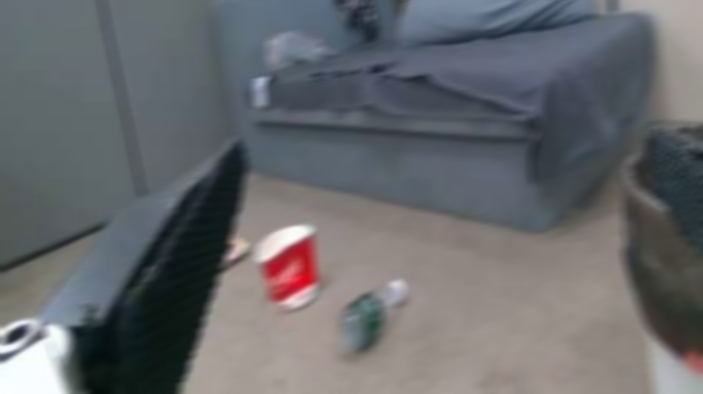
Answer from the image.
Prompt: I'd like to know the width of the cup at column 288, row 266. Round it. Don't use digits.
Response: Ten centimetres

